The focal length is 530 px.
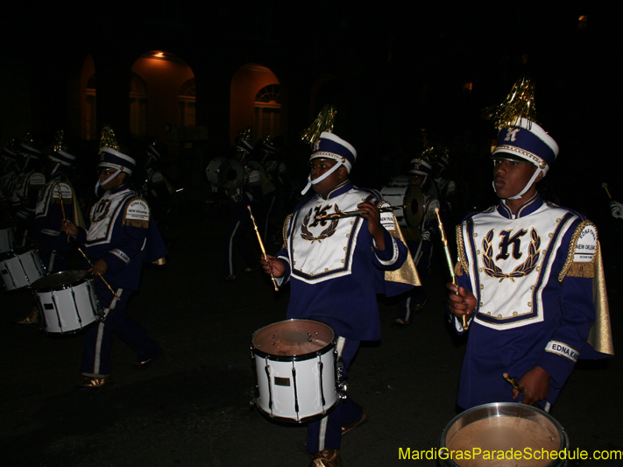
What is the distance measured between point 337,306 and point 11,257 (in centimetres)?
444

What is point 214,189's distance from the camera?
32.6 ft

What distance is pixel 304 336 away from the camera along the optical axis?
3210 mm

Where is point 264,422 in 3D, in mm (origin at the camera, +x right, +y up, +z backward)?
(-378, -1517, -4286)

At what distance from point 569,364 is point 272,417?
62.5 inches

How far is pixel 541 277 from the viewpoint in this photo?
2466mm

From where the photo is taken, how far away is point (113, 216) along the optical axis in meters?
4.68

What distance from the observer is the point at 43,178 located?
7.68 metres

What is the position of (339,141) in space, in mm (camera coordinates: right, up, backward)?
(189, 618, -3580)

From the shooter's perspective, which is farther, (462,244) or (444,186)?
(444,186)

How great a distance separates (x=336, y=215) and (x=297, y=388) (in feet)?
3.33

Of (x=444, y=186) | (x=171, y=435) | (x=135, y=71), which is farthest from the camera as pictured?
(x=135, y=71)

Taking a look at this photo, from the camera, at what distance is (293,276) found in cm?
348

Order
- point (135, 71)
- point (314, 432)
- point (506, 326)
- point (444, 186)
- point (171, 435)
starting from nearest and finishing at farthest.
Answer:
point (506, 326) < point (314, 432) < point (171, 435) < point (444, 186) < point (135, 71)

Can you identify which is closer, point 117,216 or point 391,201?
point 117,216

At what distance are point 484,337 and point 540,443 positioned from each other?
660mm

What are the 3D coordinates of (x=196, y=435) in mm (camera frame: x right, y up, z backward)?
(-869, -1535, -4070)

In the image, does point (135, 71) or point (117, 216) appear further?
point (135, 71)

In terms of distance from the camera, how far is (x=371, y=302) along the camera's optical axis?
3397 millimetres

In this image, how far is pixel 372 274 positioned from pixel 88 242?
272 cm

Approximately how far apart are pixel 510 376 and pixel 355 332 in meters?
1.15

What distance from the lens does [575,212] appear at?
2542 mm

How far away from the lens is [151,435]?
13.3 ft
